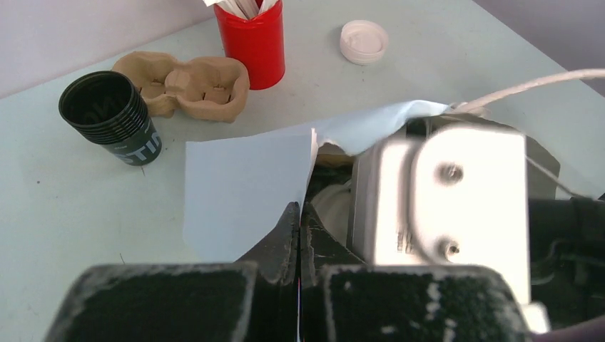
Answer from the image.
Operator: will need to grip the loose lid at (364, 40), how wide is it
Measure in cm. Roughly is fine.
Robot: Approx. 9 cm
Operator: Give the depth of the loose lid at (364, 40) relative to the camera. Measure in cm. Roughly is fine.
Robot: Approx. 59 cm
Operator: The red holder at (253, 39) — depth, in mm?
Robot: Approx. 462 mm
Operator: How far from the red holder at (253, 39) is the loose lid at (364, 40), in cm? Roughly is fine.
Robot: Approx. 24 cm
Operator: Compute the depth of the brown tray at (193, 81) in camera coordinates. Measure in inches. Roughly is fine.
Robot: Approx. 19 in
